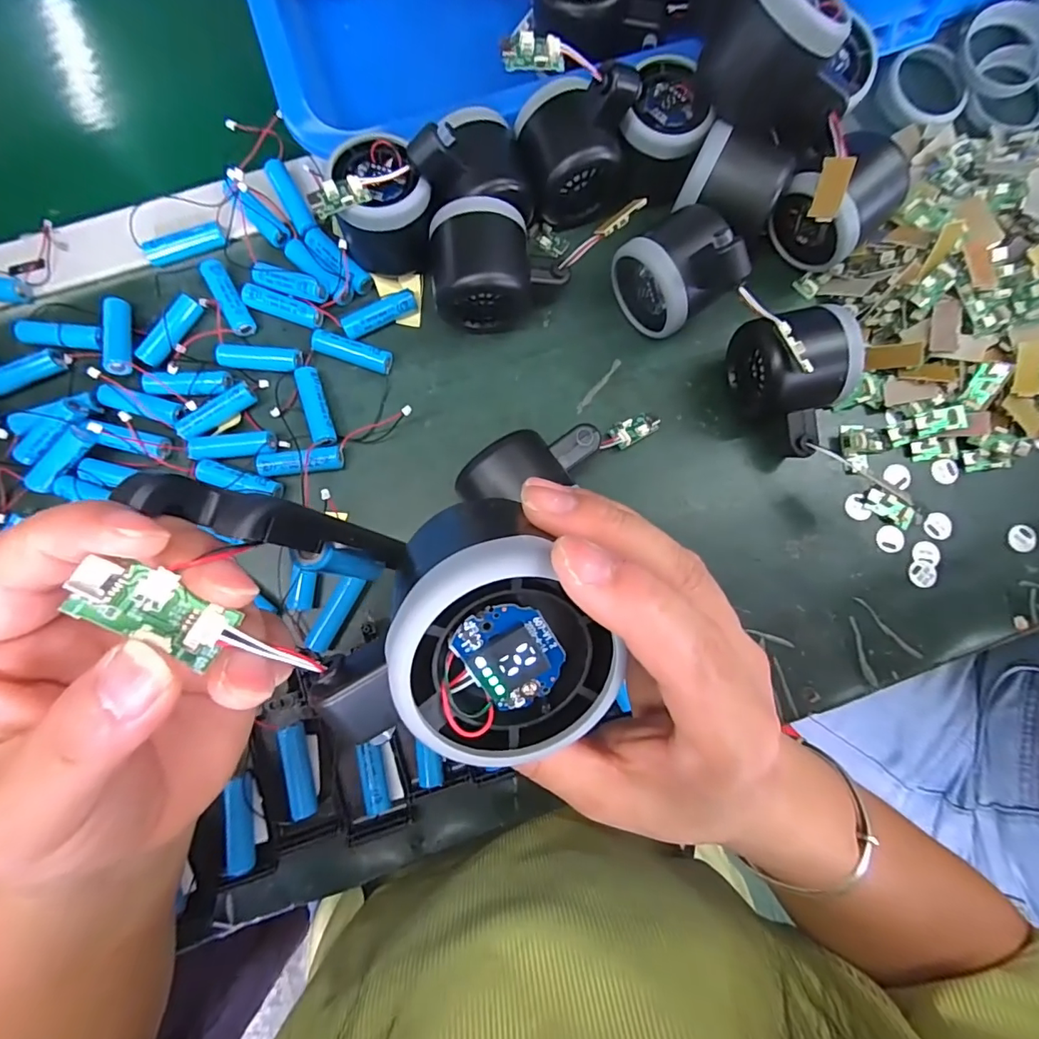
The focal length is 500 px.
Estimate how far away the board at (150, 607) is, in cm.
11.0
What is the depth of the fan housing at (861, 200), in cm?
31.0
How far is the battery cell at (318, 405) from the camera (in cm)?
31.4
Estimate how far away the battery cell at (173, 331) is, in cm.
31.9
